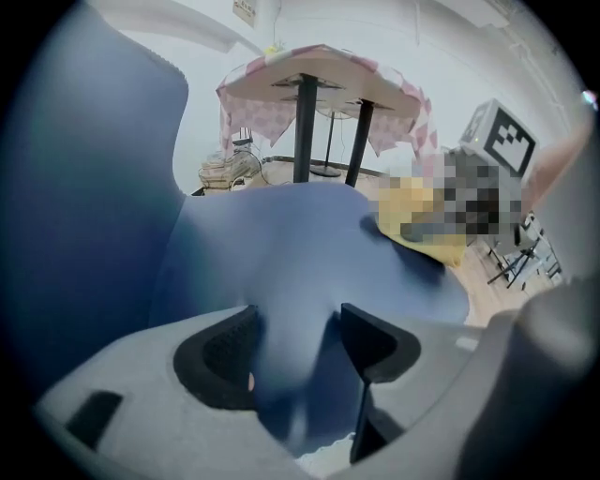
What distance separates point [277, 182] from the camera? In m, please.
1.434
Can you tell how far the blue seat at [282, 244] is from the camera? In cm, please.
17.5
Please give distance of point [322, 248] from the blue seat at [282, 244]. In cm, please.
4.9
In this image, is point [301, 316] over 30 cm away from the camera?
Nope
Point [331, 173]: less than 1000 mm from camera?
Nope
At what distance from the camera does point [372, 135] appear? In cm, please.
89.5
